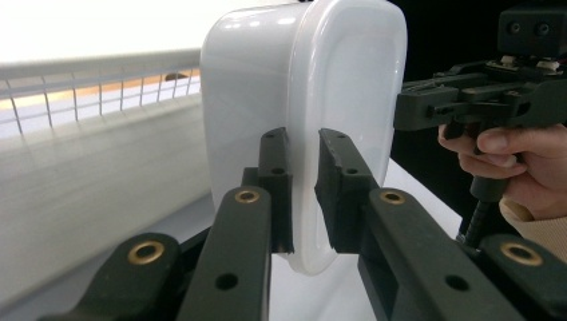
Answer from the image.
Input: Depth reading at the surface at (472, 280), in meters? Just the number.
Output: 0.050
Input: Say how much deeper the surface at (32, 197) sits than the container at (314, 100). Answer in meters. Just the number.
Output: 0.133
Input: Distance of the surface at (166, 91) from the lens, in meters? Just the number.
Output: 0.423
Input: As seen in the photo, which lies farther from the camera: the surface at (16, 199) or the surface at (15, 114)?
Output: surface at (15, 114)
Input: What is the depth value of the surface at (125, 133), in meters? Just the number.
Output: 0.344
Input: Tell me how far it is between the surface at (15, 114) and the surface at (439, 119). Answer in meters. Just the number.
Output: 0.391
